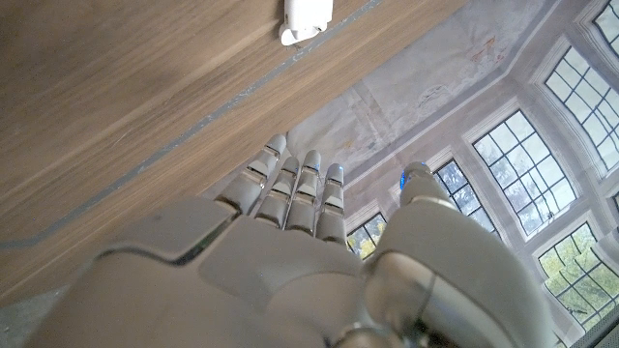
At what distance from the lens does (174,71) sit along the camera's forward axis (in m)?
0.198

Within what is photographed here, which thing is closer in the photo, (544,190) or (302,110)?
(302,110)

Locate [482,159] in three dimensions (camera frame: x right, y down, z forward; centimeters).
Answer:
(44.8, -5.3, 57.1)

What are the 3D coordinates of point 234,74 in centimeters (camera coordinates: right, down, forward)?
(-9.2, -11.6, 25.2)

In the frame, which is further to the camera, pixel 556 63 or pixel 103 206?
pixel 556 63

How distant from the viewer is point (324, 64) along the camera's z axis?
0.377 m

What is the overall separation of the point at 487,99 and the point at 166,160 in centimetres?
76.2

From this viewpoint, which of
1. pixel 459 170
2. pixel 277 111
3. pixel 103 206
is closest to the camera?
pixel 103 206

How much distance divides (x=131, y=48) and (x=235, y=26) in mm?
85

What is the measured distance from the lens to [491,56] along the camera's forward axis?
0.603m

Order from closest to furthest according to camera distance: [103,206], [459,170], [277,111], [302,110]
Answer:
[103,206], [277,111], [302,110], [459,170]

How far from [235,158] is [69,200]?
256 millimetres

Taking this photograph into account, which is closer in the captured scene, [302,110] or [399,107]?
[302,110]

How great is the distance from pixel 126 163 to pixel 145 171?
38 millimetres

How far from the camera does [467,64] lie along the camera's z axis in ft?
1.966

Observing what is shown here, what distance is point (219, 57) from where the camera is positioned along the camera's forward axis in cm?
21.6

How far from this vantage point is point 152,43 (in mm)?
165

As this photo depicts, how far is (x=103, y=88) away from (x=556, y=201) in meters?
0.920

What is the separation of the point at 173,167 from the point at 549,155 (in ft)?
2.906

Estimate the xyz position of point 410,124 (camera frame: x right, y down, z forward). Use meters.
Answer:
(0.262, -0.143, 0.578)

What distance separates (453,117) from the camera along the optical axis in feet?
1.902

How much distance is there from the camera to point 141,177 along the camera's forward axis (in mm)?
307

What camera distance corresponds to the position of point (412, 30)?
0.523m
